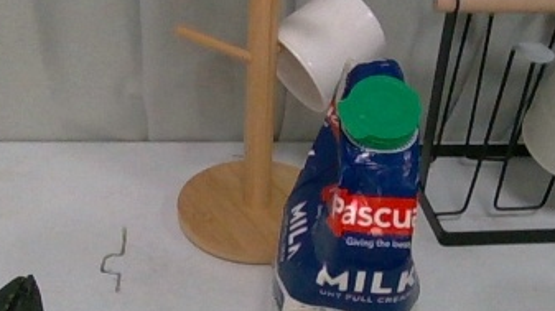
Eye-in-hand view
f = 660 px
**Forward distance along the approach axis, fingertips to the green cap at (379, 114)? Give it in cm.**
Close to 15.4 centimeters.

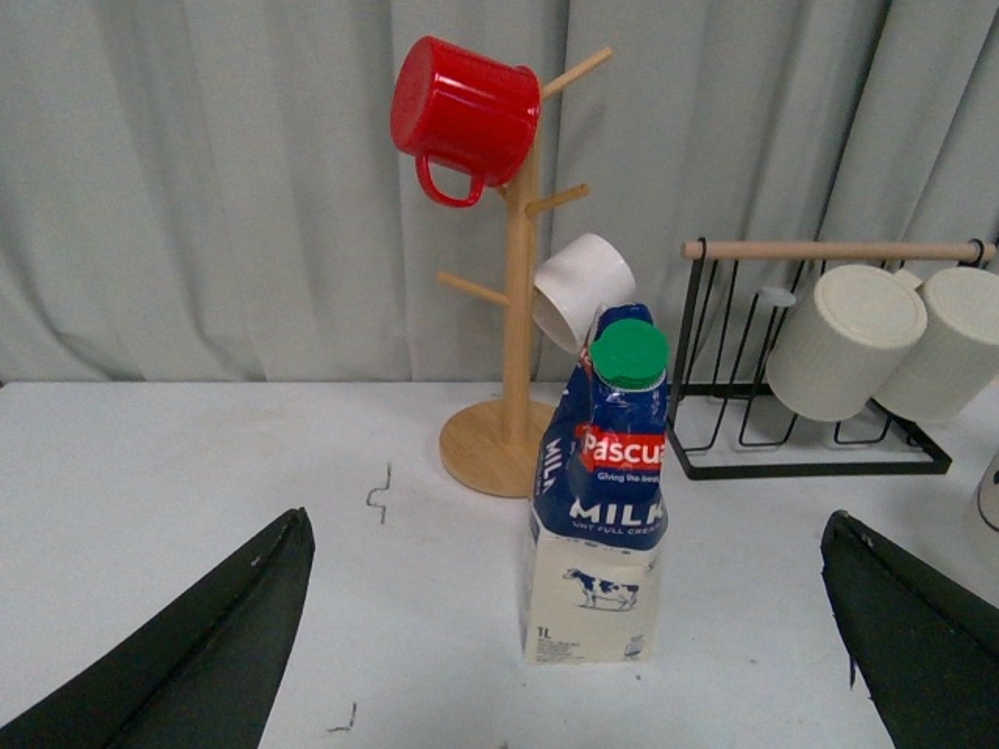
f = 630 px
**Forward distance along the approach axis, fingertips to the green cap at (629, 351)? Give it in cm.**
Close to 15.6 centimeters.

